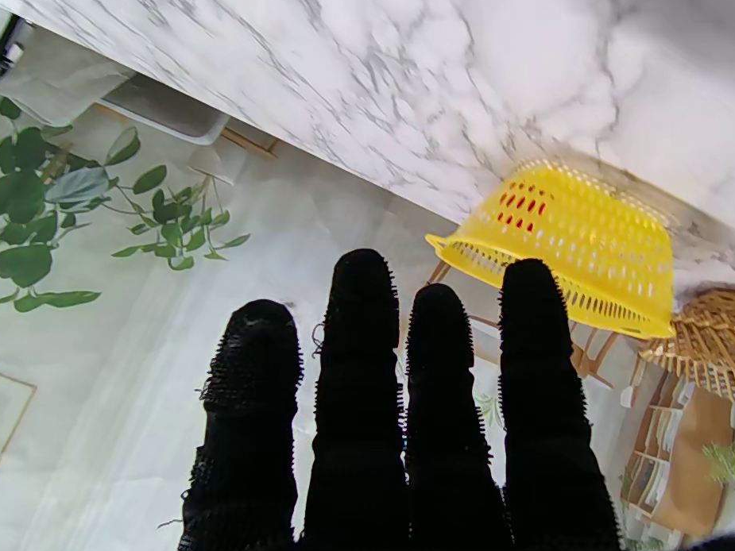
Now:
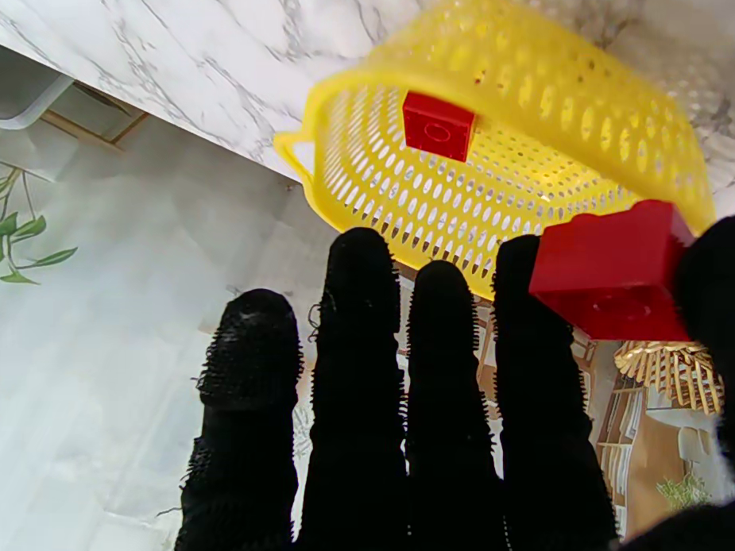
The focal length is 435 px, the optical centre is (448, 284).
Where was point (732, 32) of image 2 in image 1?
[687, 202]
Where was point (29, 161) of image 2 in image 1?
[216, 169]
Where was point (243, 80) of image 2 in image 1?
[391, 158]
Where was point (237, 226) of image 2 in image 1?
[357, 216]
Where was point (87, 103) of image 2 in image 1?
hidden
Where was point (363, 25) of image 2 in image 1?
[476, 158]
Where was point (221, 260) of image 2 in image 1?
[346, 243]
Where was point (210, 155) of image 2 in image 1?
hidden
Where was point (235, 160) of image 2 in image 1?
hidden
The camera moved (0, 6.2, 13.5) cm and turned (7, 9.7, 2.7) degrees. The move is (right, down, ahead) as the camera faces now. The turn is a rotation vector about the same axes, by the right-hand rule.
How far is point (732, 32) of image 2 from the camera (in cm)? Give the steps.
Same point in image 1: (687, 202)
Lens distortion: small
With the camera's turn undone = (687, 202) rotated by (-7, -9.7, -2.7) degrees = (593, 252)
Disparity in y = 252 - 32 = 220 px
Pixels from centre = 252 - 284 = -32 px
Depth = (focal length * move down - pixels from centre * move ahead) / disparity = (435 * 6.2 - (-32) * 13.5) / 220 = (2697 - (-432)) / 220 = 3129 / 220 = 14.2 cm
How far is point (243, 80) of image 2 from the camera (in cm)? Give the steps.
Same point in image 1: (391, 158)
Lens distortion: small
With the camera's turn undone = (391, 158) rotated by (-7, -9.7, -2.7) degrees = (311, 215)
Disparity in y = 215 - 80 = 135 px
Pixels from centre = 215 - 284 = -69 px
Depth = (focal length * move down - pixels from centre * move ahead) / disparity = (435 * 6.2 - (-69) * 13.5) / 135 = (2697 - (-931.5)) / 135 = 3628.5 / 135 = 26.9 cm
